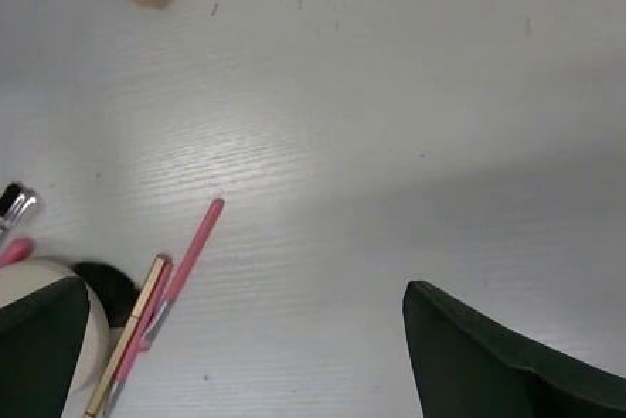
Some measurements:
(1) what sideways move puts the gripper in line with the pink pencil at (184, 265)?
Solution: Left 4.1 centimeters
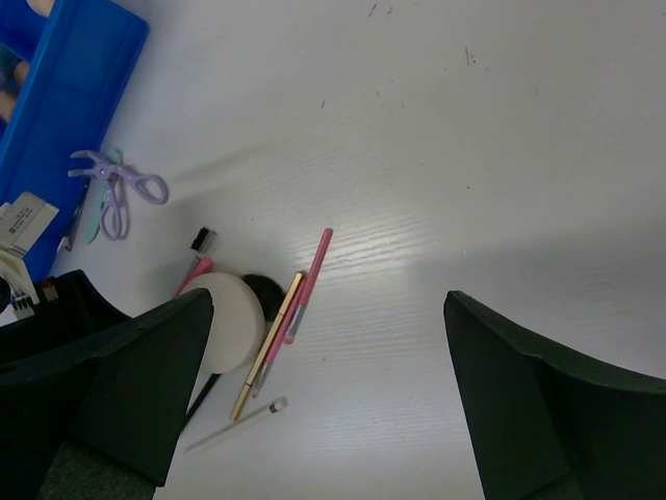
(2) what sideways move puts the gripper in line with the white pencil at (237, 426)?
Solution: Left 9.0 centimeters
